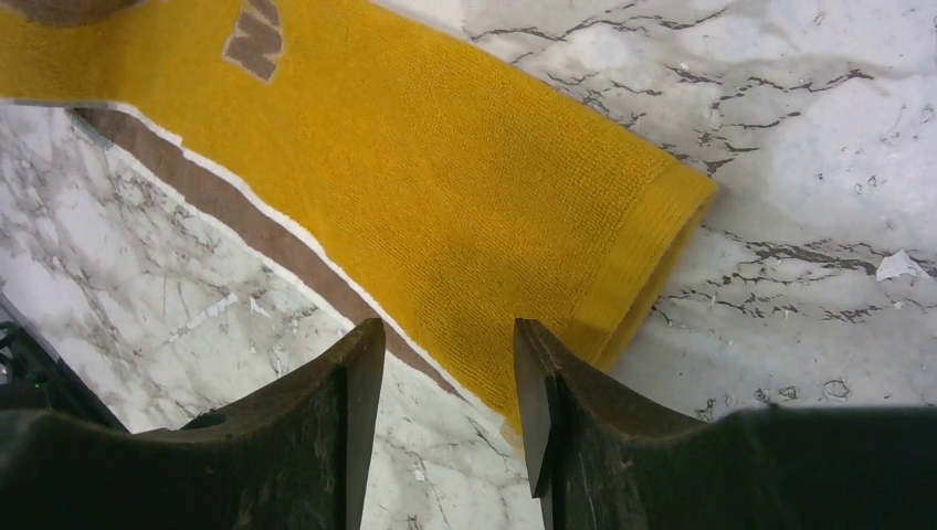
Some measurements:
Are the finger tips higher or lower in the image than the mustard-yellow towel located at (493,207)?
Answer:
Lower
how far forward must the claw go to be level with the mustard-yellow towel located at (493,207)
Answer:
47 mm
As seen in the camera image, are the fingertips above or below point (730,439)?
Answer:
Above
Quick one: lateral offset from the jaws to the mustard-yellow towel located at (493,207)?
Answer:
Right by 15 mm
